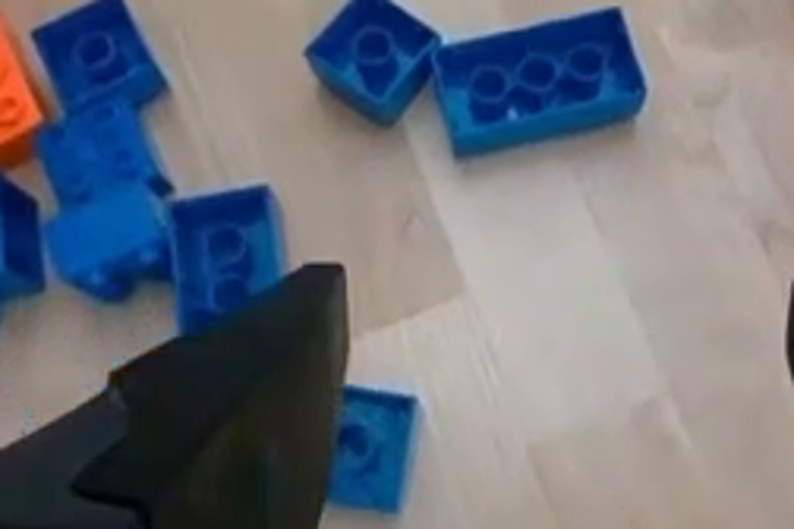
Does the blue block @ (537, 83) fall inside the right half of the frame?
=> yes
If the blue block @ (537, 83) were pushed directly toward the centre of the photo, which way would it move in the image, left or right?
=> left
